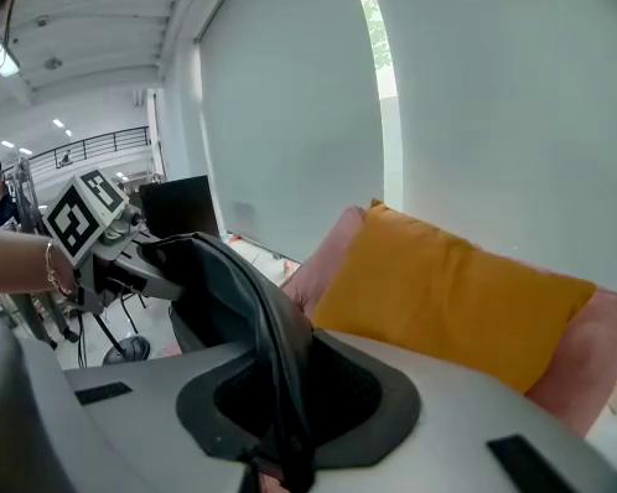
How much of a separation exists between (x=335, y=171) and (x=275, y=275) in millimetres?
780

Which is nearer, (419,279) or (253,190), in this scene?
(419,279)

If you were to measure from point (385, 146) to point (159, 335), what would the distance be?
74.61 inches

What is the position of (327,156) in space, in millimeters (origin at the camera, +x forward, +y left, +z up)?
(726, -82, 374)

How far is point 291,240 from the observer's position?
3.695 feet

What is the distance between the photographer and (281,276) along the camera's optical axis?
118.2cm

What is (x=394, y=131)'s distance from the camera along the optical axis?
511mm

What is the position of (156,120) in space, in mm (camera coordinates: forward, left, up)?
(4690, 5447, 4471)

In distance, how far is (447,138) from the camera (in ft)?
1.35

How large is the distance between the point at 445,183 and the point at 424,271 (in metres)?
0.40

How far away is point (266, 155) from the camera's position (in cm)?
100.1

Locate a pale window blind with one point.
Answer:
[501, 108]

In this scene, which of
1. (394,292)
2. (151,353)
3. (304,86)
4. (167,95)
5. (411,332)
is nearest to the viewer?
(411,332)

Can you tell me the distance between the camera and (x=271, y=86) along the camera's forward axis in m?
0.77

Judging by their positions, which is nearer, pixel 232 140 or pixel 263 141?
pixel 263 141

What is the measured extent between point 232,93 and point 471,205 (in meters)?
1.52

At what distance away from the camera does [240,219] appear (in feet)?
5.12

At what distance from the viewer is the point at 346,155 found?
0.66 metres
